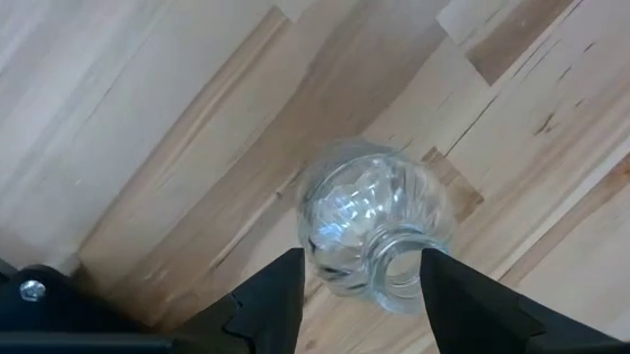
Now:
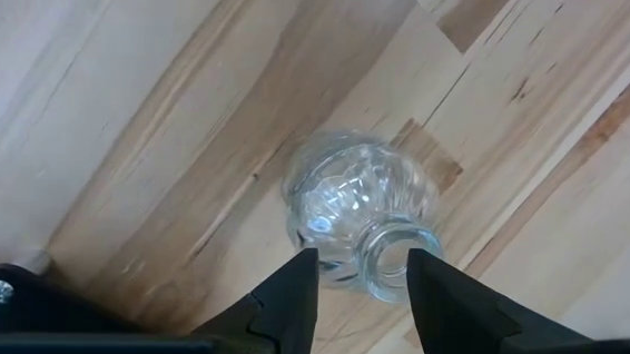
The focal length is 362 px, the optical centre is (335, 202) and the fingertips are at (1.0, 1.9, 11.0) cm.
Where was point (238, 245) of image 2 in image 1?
[257, 259]
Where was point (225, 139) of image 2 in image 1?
[252, 158]
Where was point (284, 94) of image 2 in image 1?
[312, 117]
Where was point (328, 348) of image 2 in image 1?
out of view
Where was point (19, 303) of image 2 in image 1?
[49, 303]
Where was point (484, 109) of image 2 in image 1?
[508, 141]
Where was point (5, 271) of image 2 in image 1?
[39, 271]
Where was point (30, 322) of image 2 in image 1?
[58, 321]
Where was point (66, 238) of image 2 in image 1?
[96, 243]
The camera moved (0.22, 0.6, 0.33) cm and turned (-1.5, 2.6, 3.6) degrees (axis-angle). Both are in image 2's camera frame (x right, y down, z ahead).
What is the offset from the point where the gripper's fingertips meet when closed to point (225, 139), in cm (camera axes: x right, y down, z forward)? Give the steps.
In image 1: (252, 158)
Lens distortion: small
Without the rotation = (252, 158) rotated by (1.5, -2.6, -3.6) degrees = (231, 154)
Disparity in y = 154 - 139 = 15 px
Pixels from centre = 154 - 202 = -48 px
Depth = (focal length × move down - pixels from centre × move ahead) / disparity = (362 × 0.6 - (-48) × 0.33) / 15 = (217.2 - (-15.84)) / 15 = 233.04 / 15 = 15.5 cm
Right of the camera = (x - centre x) × depth / focal length = (225 - 335) × 15.5 / 362 = -4.7 cm
Down from the camera = (y - centre y) × depth / focal length = (139 - 202) × 15.5 / 362 = -2.7 cm
From the fingertips = (right, down, depth) - fingertips = (-4.7, -2.7, 15.5) - (1.0, 1.9, 11.0) = (-5.7, -4.6, 4.5) cm
Is that point where the fingertips would close? no
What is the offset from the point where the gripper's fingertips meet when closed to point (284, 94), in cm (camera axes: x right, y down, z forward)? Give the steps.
In image 1: (312, 117)
Lens distortion: small
Without the rotation = (312, 117) rotated by (1.5, -2.6, -3.6) degrees = (290, 109)
Disparity in y = 109 - 94 = 15 px
Pixels from centre = 109 - 202 = -93 px
Depth = (focal length × move down - pixels from centre × move ahead) / disparity = (362 × 0.6 - (-93) × 0.33) / 15 = (217.2 - (-30.69)) / 15 = 247.89 / 15 = 16.5 cm
Right of the camera = (x - centre x) × depth / focal length = (284 - 335) × 16.5 / 362 = -2.3 cm
Down from the camera = (y - centre y) × depth / focal length = (94 - 202) × 16.5 / 362 = -4.9 cm
From the fingertips = (right, down, depth) - fingertips = (-2.3, -4.9, 16.5) - (1.0, 1.9, 11.0) = (-3.3, -6.8, 5.5) cm
Is that point where the fingertips would close? no
